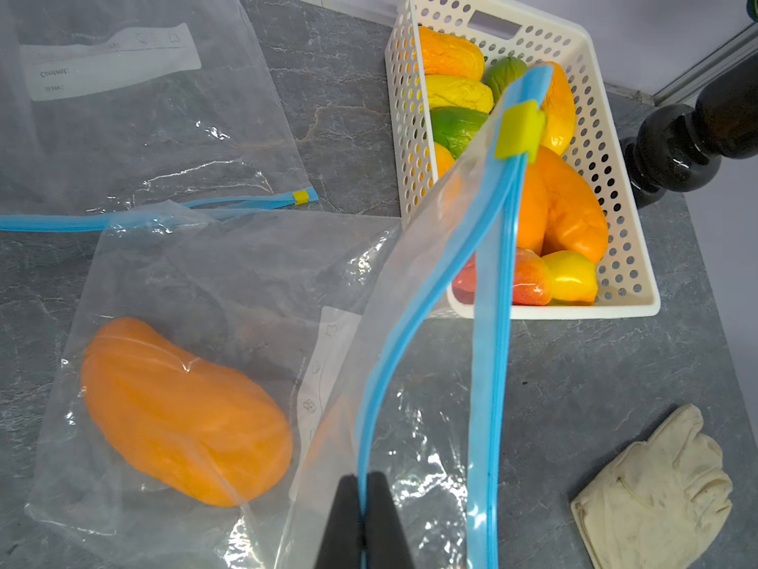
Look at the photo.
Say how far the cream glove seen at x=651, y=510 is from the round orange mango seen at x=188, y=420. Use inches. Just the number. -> 19.5
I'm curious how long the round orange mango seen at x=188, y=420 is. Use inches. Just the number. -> 6.2
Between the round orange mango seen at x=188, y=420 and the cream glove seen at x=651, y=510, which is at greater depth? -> cream glove
